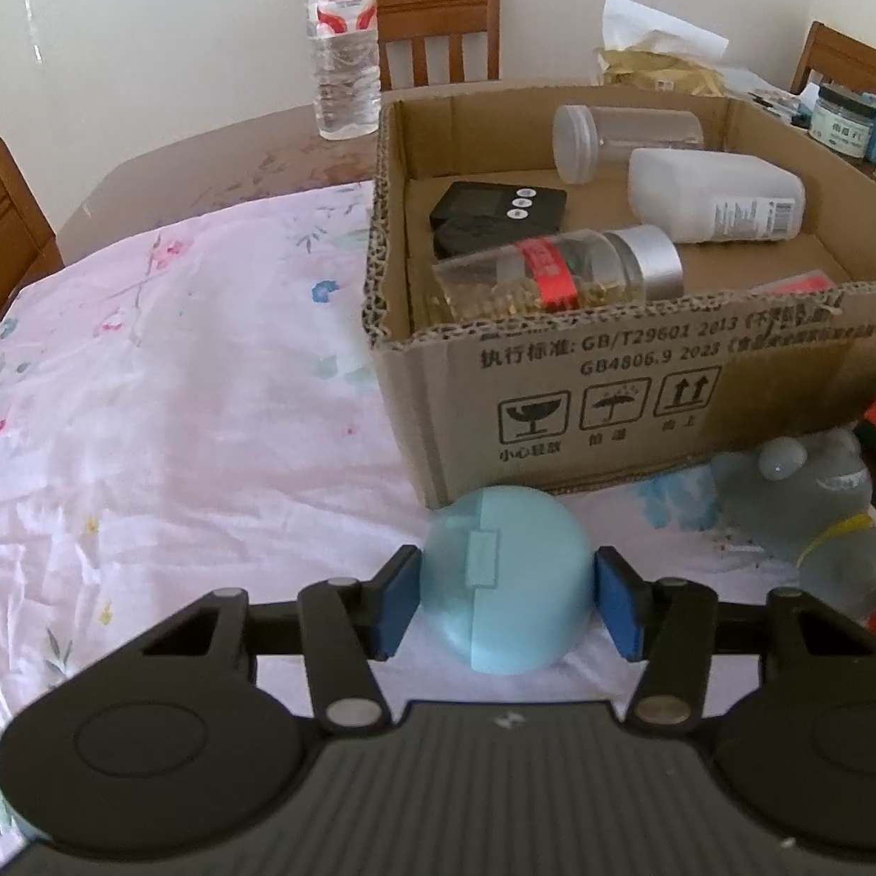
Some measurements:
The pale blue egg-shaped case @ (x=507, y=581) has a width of 1.8 inches.
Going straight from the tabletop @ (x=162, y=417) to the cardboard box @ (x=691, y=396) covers 8.5 inches.
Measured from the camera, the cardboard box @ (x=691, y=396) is 6.1 inches away.
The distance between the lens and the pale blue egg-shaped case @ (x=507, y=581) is 5.1 inches.
